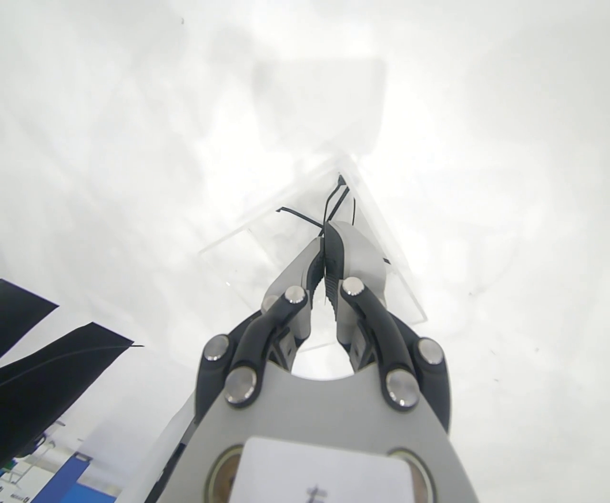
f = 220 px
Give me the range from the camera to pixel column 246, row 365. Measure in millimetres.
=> about 63 millimetres
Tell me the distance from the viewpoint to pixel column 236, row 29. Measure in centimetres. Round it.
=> about 10 centimetres
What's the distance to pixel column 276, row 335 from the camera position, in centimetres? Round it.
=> about 7 centimetres
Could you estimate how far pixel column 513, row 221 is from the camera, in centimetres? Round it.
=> about 12 centimetres
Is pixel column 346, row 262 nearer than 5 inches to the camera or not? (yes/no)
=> yes
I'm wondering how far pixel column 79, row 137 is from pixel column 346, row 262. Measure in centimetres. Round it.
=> about 19 centimetres
